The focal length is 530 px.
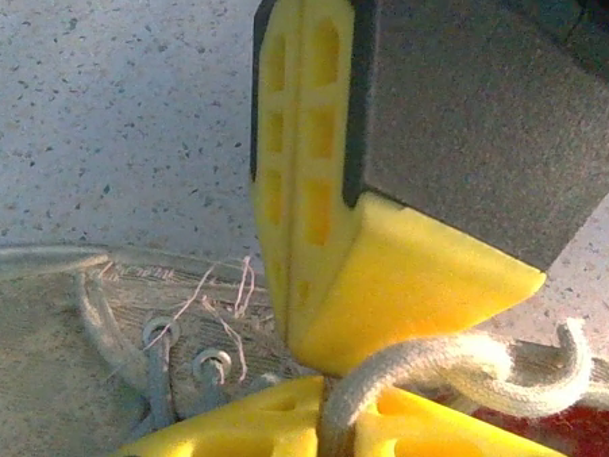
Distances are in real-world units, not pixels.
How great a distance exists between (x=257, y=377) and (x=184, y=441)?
1.83 inches

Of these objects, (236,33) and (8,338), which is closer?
(8,338)

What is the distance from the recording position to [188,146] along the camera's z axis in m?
0.212

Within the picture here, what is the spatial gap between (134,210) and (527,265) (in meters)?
0.156

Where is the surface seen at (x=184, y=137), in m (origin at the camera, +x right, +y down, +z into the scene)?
(-0.048, -0.037, 0.214)

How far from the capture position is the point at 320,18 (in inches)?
2.84

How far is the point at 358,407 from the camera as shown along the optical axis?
77mm

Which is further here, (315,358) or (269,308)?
(269,308)

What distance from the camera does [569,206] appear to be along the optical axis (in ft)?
0.255

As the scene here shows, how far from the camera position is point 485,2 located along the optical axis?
0.218 ft

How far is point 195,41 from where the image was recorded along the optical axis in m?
0.237

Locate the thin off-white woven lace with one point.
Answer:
[465, 365]

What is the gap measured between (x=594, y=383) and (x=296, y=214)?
0.076 meters

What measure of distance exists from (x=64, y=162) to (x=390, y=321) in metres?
0.170

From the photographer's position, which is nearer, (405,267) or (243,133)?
(405,267)

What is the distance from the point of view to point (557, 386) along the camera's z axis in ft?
0.303

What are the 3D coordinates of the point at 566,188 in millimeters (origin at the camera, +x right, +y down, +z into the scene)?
(39, -6, 77)

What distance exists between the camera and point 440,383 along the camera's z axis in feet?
0.293
